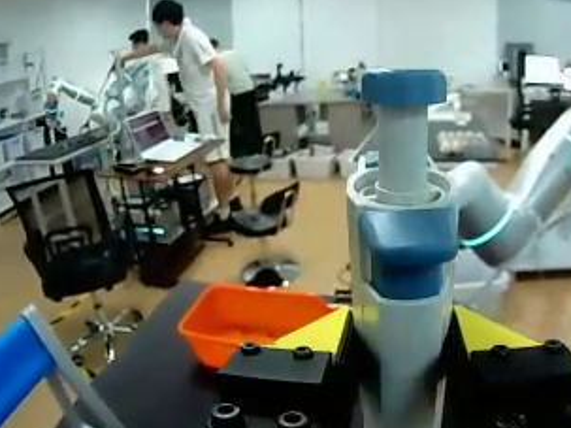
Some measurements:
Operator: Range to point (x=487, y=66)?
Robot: approx. 4.455 m
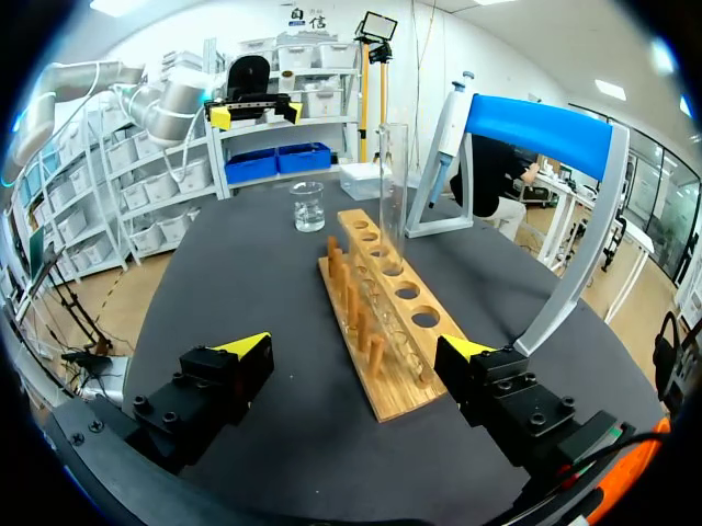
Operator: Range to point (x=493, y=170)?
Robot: approx. 1.267 m
